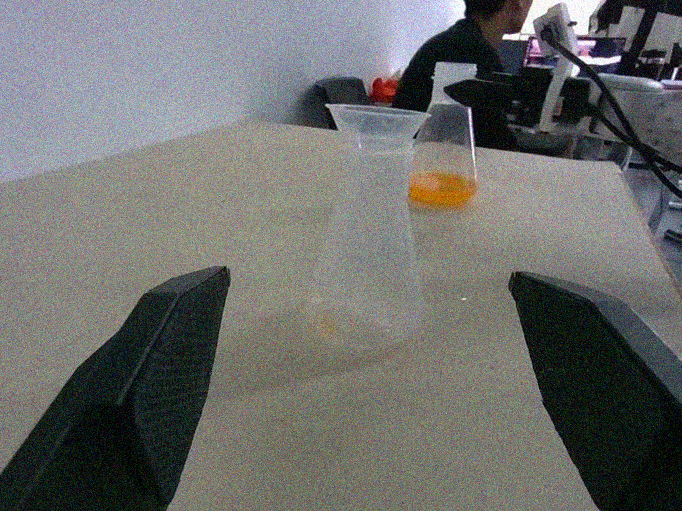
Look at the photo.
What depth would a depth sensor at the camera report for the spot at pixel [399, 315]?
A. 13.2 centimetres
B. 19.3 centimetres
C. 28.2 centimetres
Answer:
C
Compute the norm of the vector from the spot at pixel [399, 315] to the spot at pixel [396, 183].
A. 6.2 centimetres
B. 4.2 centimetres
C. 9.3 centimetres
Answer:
C
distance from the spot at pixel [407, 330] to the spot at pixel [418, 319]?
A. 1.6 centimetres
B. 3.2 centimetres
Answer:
A
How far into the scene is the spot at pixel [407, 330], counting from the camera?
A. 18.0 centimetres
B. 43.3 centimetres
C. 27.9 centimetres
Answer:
C
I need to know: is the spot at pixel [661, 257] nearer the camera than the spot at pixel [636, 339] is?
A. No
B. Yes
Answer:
A
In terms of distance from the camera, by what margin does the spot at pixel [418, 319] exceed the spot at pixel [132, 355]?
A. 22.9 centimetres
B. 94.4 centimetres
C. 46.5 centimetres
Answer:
A
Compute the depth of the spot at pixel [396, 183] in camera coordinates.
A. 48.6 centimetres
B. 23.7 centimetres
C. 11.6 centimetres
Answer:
B
